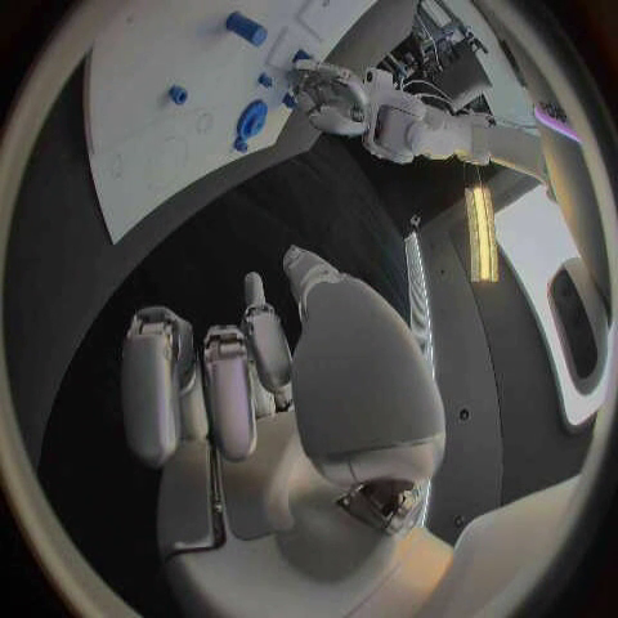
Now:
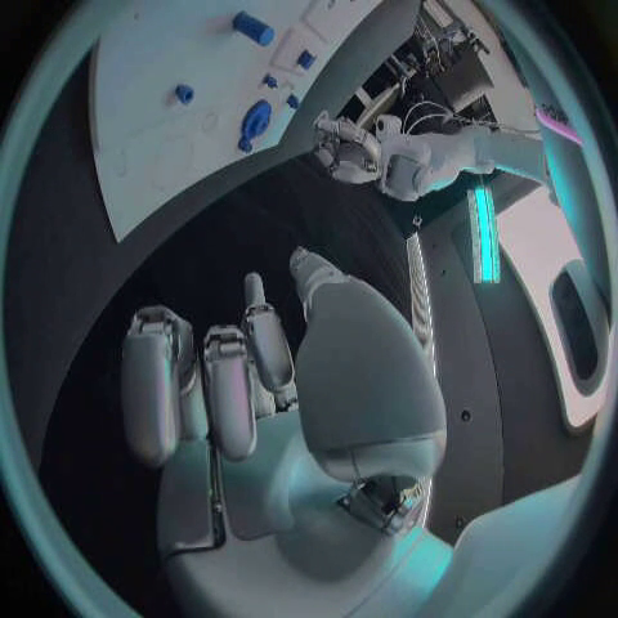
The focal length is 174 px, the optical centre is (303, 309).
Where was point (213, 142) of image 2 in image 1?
[209, 142]
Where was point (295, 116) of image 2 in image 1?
[292, 115]
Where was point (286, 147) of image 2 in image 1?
[283, 147]
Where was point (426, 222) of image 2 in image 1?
[425, 221]
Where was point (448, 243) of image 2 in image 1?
[447, 244]
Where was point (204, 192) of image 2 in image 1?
[200, 192]
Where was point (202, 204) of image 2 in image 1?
[199, 204]
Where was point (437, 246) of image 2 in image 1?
[436, 247]
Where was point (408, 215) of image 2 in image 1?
[407, 216]
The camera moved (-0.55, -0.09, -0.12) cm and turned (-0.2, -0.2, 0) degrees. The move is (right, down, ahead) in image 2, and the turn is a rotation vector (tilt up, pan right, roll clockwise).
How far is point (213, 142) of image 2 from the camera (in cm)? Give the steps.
Same point in image 1: (209, 142)
Lens distortion: too large to triangulate
Estimated depth: about 18.9 cm
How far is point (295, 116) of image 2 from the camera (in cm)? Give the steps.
Same point in image 1: (292, 115)
Lens distortion: too large to triangulate
Estimated depth: about 33.6 cm
